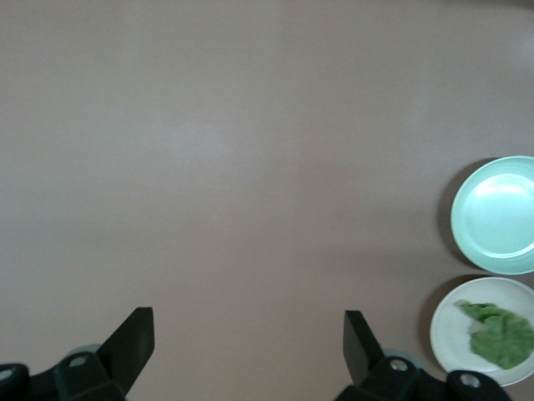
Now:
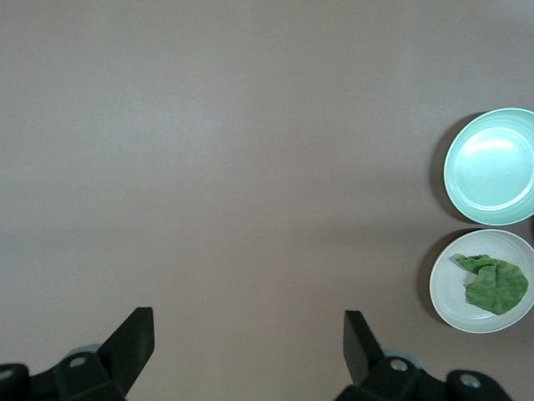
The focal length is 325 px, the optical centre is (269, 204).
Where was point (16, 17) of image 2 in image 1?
[57, 39]
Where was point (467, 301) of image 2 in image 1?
[471, 350]
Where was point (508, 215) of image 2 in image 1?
[518, 265]
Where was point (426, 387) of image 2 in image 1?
on the gripper
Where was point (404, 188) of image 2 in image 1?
[410, 227]
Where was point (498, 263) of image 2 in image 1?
[506, 314]
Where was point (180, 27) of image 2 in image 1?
[203, 56]
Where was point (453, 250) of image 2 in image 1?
[458, 295]
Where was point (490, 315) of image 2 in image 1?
[495, 368]
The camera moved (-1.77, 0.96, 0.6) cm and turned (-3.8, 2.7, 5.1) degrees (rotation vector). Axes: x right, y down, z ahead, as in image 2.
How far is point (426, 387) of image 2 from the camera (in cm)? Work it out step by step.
Same point in image 1: it moves with the camera, so can't triangulate
Depth ≈ 10.0 cm
